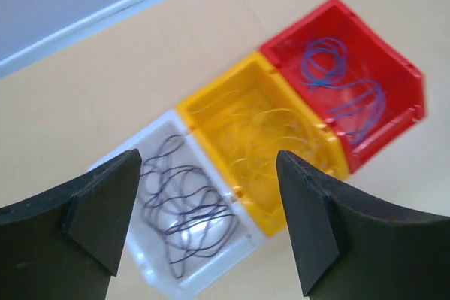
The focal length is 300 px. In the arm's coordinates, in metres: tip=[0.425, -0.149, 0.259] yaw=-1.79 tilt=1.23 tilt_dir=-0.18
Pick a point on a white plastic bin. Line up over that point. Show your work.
White plastic bin: pixel (246, 239)
Spot straight below the gripper: (233, 191)
Offset right in the image ≈ 0.009 m
Offset up in the image ≈ -0.048 m
Image right, in the arm's axes = (cos(yaw), sin(yaw)) = (cos(-1.79), sin(-1.79)) = (-0.217, -0.976)
Image up, in the arm's axes = (-sin(yaw), cos(yaw)) = (0.976, -0.217)
Move = offset right * image right + offset up * image up = 0.009 * (-0.217, -0.976) + (-0.048) * (0.976, -0.217) = (-0.049, 0.002) m
Target = tip + move = (0.425, -0.149) + (-0.049, 0.002) = (0.376, -0.147) m
Length of the move = sqrt((-0.049)^2 + 0.002^2) = 0.049 m
Lined up already (within 0.02 m)? 0.049 >= 0.02, so no
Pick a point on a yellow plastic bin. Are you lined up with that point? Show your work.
Yellow plastic bin: pixel (248, 116)
Spot straight below the gripper: (233, 191)
Offset right in the image ≈ 0.017 m
Offset up in the image ≈ 0.108 m
Image right, in the arm's axes = (cos(yaw), sin(yaw)) = (cos(-1.79), sin(-1.79)) = (-0.217, -0.976)
Image up, in the arm's axes = (-sin(yaw), cos(yaw)) = (0.976, -0.217)
Move = offset right * image right + offset up * image up = 0.017 * (-0.217, -0.976) + 0.108 * (0.976, -0.217) = (0.102, -0.040) m
Target = tip + move = (0.425, -0.149) + (0.102, -0.040) = (0.527, -0.189) m
Length of the move = sqrt(0.102^2 + (-0.040)^2) = 0.110 m
Lined up (within 0.02 m)? 0.110 >= 0.02, so no
